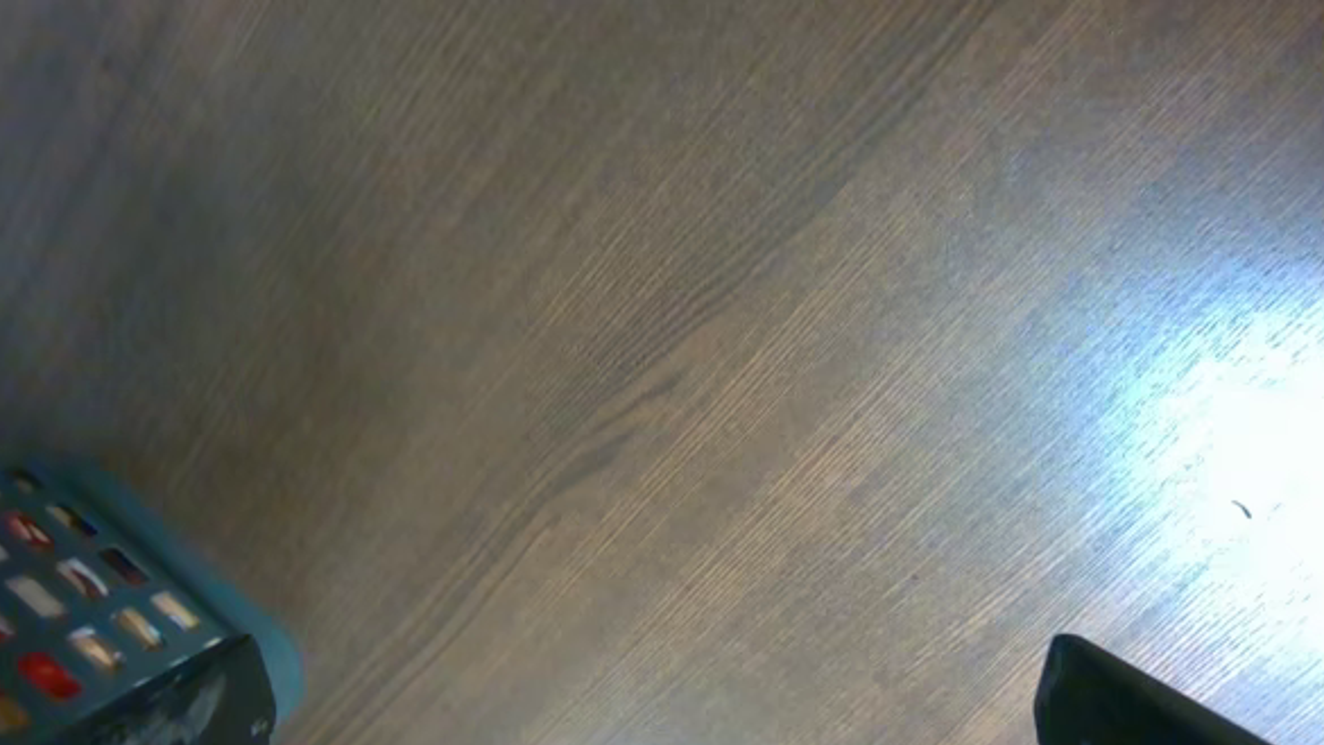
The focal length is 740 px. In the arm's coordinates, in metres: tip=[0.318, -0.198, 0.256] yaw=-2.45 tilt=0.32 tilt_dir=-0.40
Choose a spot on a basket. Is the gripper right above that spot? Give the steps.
Basket: at (105, 660)
Where the gripper would land: (749, 400)
Gap right in the image ≈ -0.276 m
Gap up in the image ≈ -0.110 m
Image right, in the arm's axes = (cos(yaw), sin(yaw)) = (cos(-2.45), sin(-2.45)) = (-0.770, -0.638)
Image up, in the arm's axes = (-sin(yaw), cos(yaw)) = (0.638, -0.770)
Move = gap right · image right + gap up · image up = -0.276 · (-0.770, -0.638) + (-0.110) · (0.638, -0.770) = (0.142, 0.261) m
New position = tip + move = (0.318, -0.198) + (0.142, 0.261) = (0.460, 0.063) m
Length of the move = √(0.142² + 0.261²) = 0.297 m
Lined up (within 0.02 m)? 0.297 ≥ 0.02, so no
